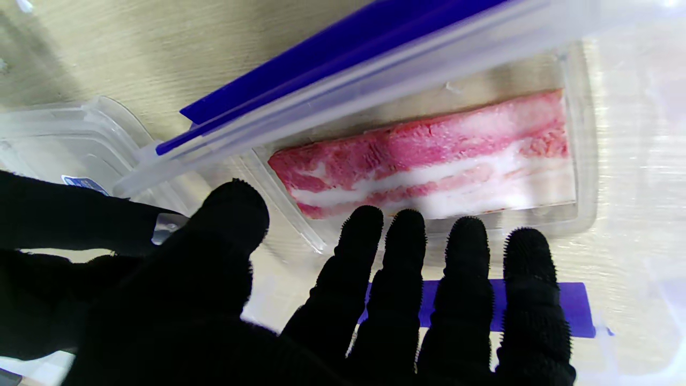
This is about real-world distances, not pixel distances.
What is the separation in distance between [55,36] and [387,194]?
205 mm

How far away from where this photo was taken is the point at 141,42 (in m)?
0.146

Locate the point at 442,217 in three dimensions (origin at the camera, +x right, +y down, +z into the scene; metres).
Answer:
(0.050, 0.013, 0.157)

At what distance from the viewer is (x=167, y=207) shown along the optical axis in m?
0.237

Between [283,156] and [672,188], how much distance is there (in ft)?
0.578

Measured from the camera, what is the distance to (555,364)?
97 mm

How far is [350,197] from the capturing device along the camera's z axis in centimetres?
16.5

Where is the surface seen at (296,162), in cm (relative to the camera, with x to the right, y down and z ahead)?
(-2.9, -1.7, 16.0)

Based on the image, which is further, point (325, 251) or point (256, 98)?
point (325, 251)

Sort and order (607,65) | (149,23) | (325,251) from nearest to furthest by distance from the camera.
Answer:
(607,65) < (149,23) < (325,251)

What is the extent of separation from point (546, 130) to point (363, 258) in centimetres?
8.9

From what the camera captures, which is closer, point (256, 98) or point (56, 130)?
point (256, 98)

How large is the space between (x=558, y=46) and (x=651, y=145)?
0.180 feet

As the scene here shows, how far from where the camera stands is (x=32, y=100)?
0.664 ft

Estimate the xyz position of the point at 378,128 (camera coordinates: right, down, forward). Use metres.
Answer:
(0.013, -0.031, 0.139)

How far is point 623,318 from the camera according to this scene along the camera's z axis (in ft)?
0.581

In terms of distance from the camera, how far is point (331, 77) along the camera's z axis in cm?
13.0

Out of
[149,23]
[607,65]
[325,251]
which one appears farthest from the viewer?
[325,251]

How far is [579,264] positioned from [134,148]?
288mm

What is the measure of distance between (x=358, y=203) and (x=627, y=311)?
17.5cm

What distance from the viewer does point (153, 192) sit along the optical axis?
0.752 feet

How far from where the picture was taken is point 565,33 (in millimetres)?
97
